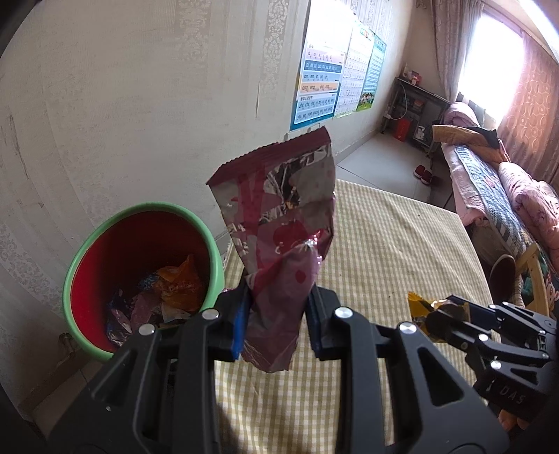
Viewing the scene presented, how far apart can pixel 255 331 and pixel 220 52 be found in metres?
0.522

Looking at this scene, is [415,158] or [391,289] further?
[415,158]

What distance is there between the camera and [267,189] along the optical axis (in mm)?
114

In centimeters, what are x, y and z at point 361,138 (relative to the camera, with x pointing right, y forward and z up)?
(71.4, 166.7, 69.8)

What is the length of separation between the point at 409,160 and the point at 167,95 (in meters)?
2.144

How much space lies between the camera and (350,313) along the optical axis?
7.7cm

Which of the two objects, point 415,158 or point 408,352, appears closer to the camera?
point 408,352

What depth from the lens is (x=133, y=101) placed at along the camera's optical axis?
286 mm

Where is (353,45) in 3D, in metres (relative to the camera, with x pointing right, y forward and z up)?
(0.378, 0.763, 0.872)

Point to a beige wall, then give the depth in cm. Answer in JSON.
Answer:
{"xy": [140, 105], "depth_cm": 30.3}

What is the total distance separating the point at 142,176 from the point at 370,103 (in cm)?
167.9

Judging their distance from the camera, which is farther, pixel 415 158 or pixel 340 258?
pixel 415 158

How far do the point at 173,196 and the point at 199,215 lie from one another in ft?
0.433

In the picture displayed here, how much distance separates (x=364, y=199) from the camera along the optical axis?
1.410ft

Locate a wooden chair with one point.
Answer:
(535,276)

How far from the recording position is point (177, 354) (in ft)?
0.205

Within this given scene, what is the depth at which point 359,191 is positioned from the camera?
448mm

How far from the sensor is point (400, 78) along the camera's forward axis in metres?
1.855

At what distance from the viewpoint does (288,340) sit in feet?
0.323
